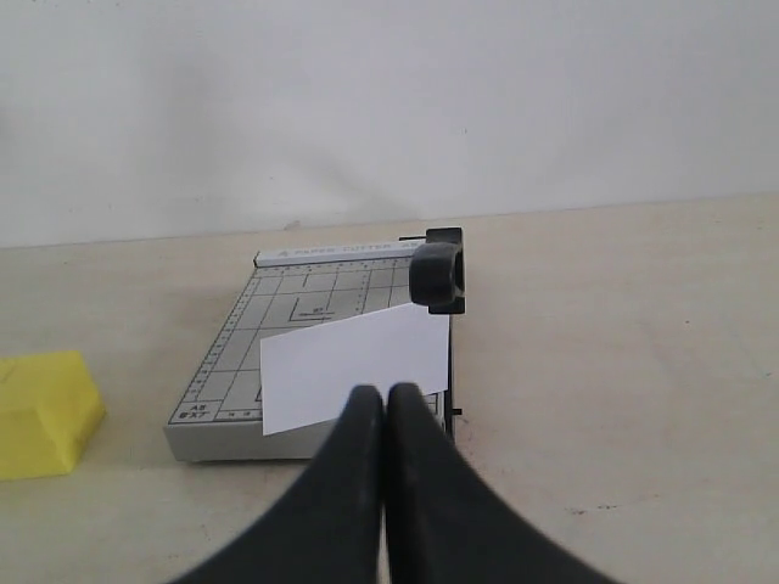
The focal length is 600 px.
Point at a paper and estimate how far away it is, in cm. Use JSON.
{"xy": [312, 365], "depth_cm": 41.6}
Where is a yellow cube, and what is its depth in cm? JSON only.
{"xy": [52, 408], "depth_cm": 39.8}
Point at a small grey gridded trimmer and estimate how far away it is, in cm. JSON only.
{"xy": [312, 286], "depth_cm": 51.7}
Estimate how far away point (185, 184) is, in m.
0.714
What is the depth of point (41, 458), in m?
0.404
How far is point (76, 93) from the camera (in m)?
0.670
